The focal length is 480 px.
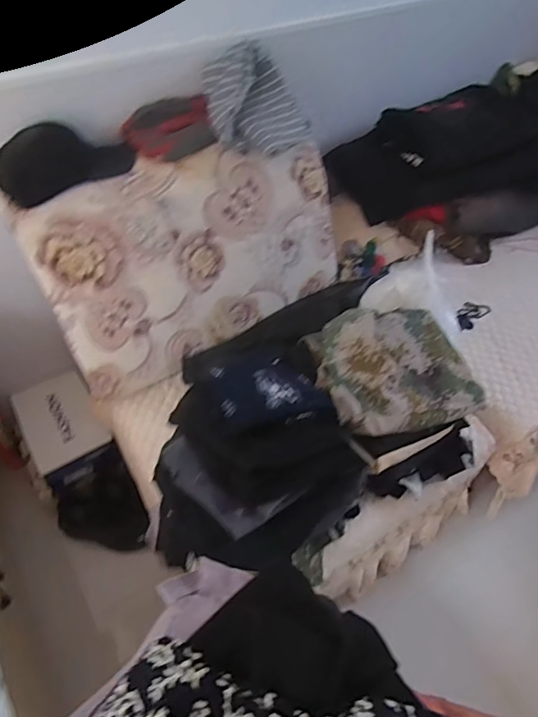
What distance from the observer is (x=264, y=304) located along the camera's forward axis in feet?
3.93

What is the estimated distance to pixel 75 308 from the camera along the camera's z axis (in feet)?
3.20

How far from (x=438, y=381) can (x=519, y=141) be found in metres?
0.98

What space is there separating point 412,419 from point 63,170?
2.722ft

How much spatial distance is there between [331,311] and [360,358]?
10.87 inches

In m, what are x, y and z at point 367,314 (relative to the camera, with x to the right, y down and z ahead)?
(0.191, -0.085, 0.935)

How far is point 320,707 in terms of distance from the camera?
0.28 meters

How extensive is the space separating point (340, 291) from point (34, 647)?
1.12 metres

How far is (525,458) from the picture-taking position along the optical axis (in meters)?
1.08

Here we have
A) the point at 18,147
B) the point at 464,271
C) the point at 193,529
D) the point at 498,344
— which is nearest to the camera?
the point at 193,529

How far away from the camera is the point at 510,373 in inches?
46.59

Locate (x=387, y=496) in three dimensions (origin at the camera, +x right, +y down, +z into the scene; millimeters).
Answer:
(241, 281, 979)

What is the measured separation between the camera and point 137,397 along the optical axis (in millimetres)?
1141

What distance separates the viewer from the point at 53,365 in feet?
4.50

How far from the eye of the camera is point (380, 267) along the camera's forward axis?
4.450ft

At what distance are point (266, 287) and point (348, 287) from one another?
21.3 centimetres

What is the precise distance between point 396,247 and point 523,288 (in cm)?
37.1

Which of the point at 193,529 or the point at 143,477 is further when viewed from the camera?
the point at 143,477

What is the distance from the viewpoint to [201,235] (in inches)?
41.64

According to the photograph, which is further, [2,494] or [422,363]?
[2,494]

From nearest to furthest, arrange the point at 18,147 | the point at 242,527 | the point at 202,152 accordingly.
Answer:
the point at 242,527, the point at 18,147, the point at 202,152

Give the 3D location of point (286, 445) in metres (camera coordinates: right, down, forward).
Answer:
(0.027, 0.133, 0.739)

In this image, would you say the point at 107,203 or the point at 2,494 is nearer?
the point at 107,203
